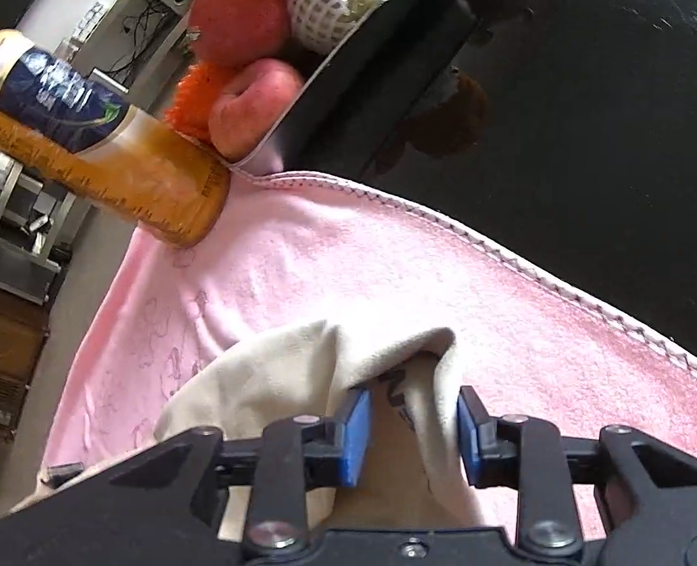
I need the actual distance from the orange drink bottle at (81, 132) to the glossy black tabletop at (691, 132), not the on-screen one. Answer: Approximately 365mm.
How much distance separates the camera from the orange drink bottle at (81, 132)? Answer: Approximately 286mm.
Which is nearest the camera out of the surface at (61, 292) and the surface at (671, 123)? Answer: The surface at (671, 123).
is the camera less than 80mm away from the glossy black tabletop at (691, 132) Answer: No.
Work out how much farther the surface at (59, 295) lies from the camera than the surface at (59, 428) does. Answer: Approximately 1523mm.
